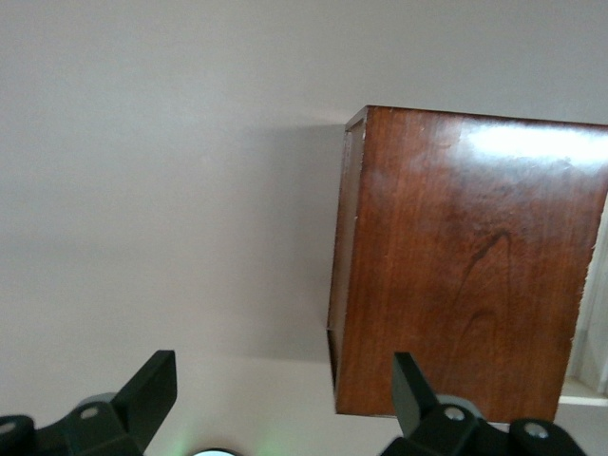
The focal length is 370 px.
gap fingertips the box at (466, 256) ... 11 inches
